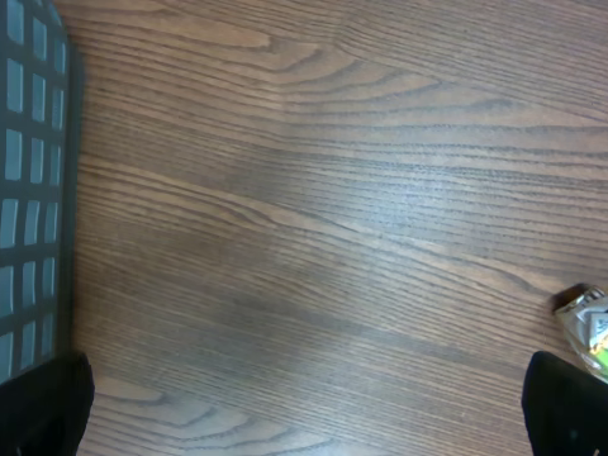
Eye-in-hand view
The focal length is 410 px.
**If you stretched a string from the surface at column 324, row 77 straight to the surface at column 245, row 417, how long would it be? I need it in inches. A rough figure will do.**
They're about 10 in apart.

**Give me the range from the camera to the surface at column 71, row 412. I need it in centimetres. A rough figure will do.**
Approximately 8 cm.

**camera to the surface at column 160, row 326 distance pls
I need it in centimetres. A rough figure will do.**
31 cm, roughly.

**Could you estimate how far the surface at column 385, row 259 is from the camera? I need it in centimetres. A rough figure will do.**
Looks like 31 cm.

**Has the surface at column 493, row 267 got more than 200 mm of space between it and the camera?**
Yes.

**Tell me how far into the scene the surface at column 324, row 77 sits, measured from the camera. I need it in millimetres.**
Somewhere near 309 mm.

